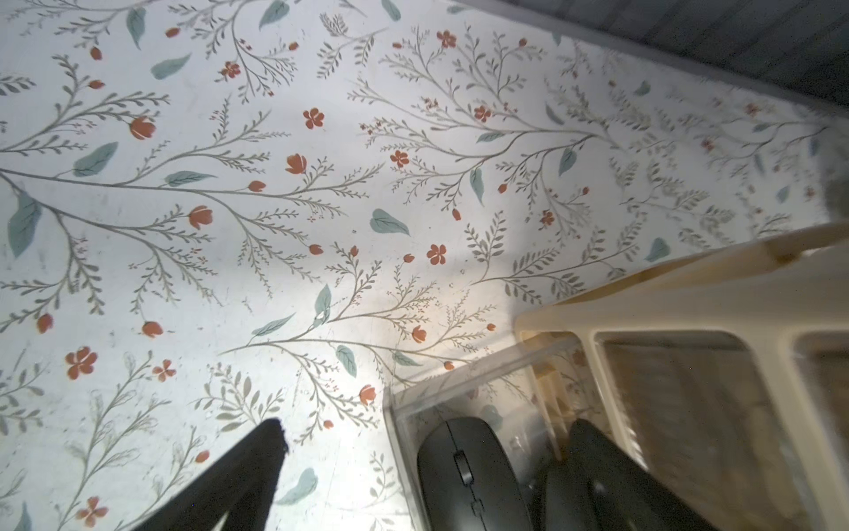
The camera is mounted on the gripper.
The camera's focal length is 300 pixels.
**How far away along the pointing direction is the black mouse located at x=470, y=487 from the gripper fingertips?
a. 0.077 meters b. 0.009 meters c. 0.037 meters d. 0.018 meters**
c

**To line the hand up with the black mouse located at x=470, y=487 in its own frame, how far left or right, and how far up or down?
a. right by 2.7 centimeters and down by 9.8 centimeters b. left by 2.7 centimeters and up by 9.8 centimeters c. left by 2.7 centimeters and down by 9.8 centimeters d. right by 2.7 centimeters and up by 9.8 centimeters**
a

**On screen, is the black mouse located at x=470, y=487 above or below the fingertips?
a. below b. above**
a

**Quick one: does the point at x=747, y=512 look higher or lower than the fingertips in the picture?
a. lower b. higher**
a

